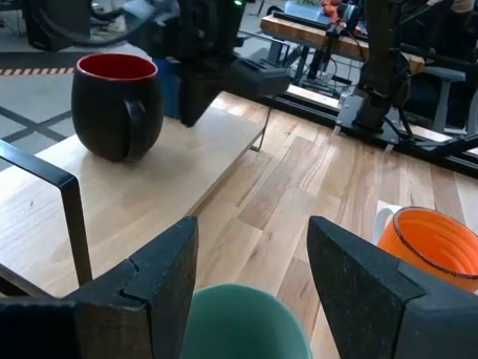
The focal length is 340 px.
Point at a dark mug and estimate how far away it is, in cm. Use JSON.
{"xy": [115, 92], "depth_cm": 34.8}
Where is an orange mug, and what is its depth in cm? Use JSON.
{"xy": [424, 236], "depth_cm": 34.0}
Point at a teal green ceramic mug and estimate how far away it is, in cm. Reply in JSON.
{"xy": [243, 326], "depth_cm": 23.8}
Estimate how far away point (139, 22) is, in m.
0.265
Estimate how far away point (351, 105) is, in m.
0.707
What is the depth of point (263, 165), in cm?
55.2
